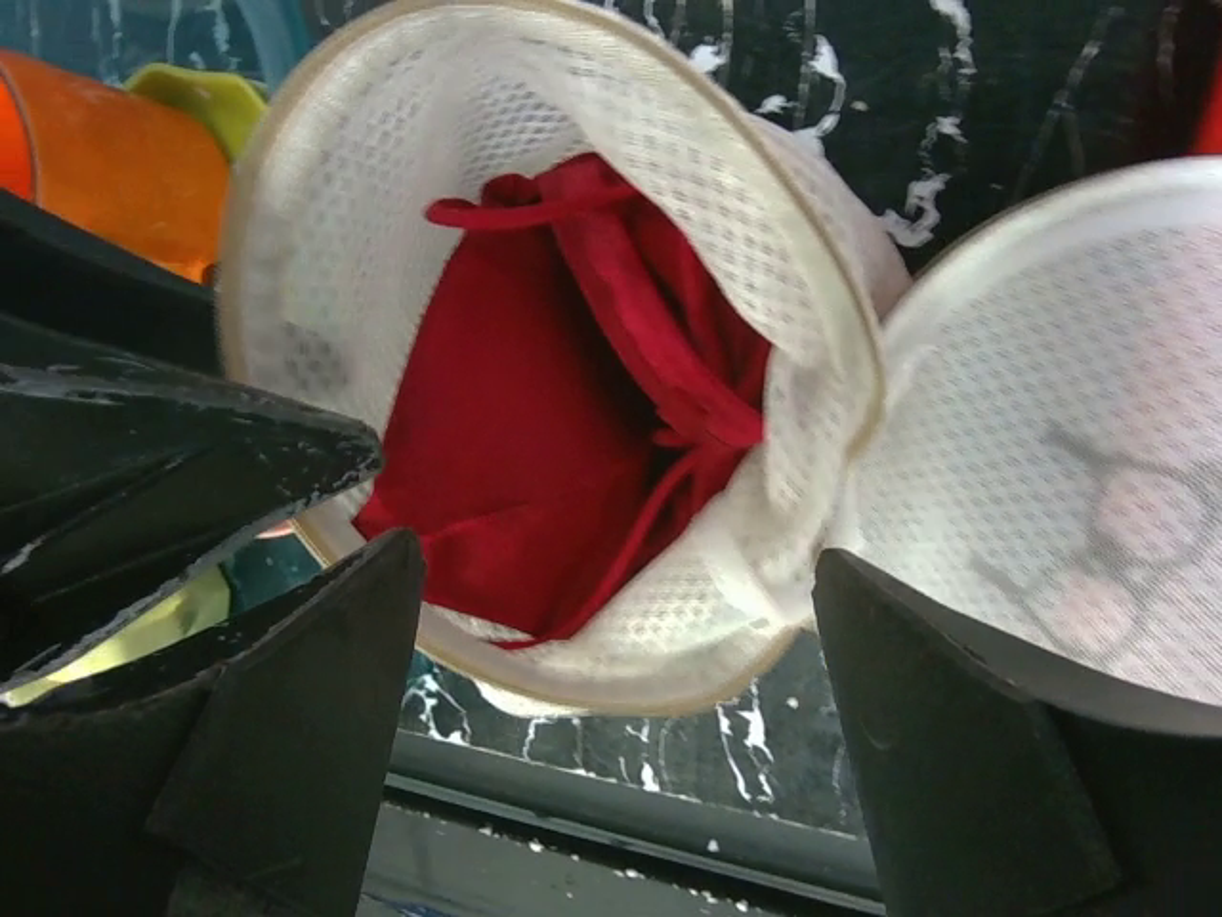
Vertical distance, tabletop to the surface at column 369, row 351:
125 mm
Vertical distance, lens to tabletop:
270 mm
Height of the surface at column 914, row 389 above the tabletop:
59 mm
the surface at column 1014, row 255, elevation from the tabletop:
70 mm
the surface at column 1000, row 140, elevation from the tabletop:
0 mm
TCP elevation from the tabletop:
140 mm
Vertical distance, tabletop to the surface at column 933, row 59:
0 mm
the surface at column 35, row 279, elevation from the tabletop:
181 mm
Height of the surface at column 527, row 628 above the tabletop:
109 mm
